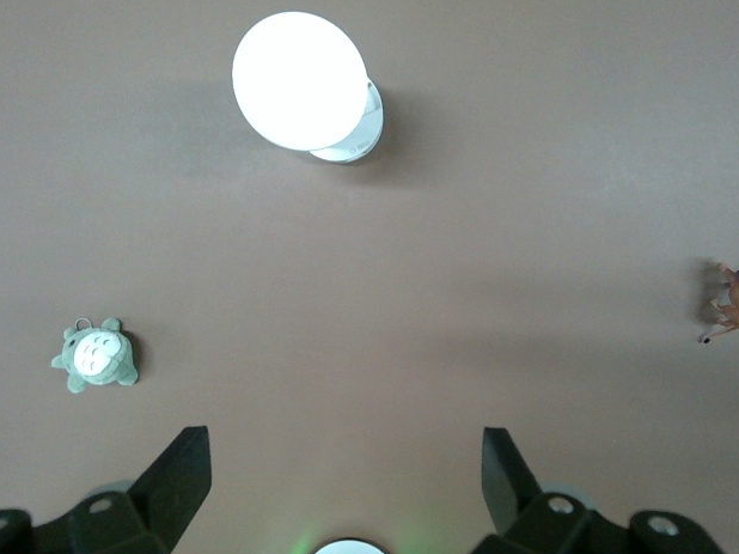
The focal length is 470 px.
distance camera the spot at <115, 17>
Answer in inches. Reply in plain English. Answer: Looks like 24.1 in.
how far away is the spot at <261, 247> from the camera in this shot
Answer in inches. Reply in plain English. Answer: Estimated at 25.6 in.
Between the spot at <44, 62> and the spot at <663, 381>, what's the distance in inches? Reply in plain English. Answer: 37.9 in
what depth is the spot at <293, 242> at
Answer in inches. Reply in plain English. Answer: It's 25.5 in away.
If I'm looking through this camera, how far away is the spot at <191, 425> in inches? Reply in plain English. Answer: The spot at <191, 425> sits about 27.6 in away.
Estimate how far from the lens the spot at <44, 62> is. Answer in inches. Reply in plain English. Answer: It's 24.6 in away.
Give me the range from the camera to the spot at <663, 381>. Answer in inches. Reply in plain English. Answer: I'd estimate 25.8 in.
